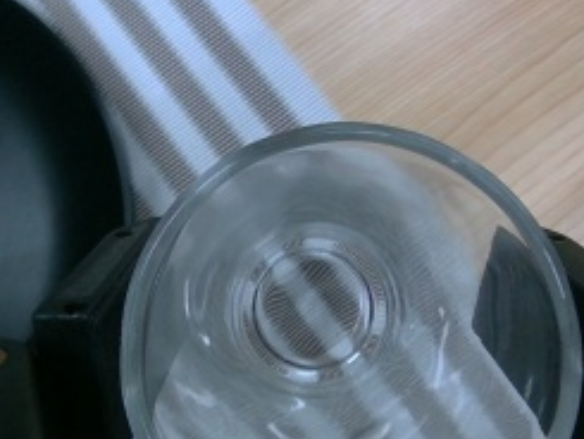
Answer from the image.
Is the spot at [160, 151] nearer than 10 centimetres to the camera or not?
no
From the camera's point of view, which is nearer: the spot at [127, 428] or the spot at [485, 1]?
the spot at [127, 428]
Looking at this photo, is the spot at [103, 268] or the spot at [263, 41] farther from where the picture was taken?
the spot at [263, 41]
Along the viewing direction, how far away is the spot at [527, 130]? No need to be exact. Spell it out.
twenty-one centimetres
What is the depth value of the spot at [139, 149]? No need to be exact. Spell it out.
twenty-one centimetres
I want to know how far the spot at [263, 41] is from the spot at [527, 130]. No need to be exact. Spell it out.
eleven centimetres
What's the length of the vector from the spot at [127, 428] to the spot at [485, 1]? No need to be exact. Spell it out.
twenty-one centimetres
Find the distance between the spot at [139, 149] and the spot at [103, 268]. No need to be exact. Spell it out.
thirteen centimetres
